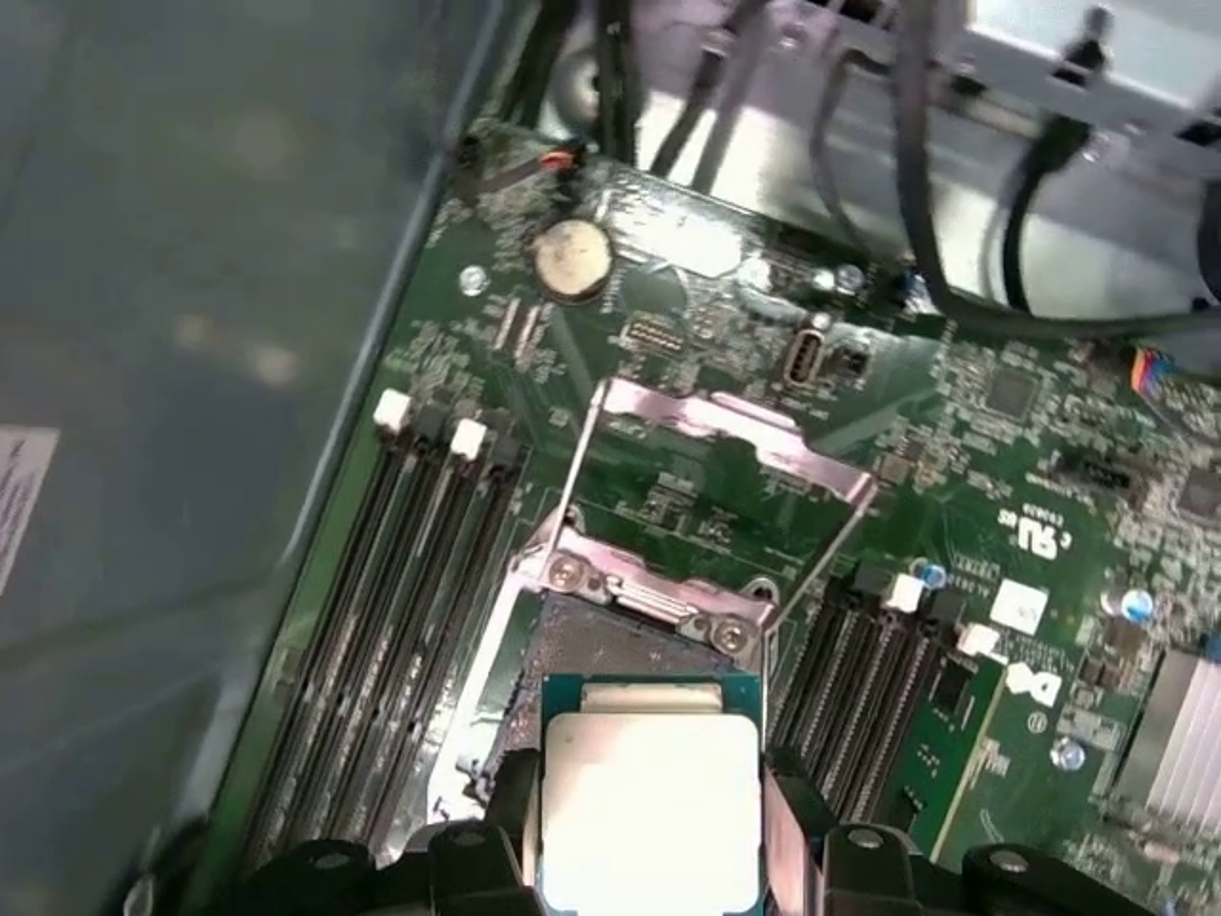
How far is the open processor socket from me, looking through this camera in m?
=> 0.201 m
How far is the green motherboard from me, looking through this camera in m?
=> 0.205 m
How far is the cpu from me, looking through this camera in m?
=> 0.149 m
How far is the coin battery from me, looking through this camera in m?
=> 0.201 m
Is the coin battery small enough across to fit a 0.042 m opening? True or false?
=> true
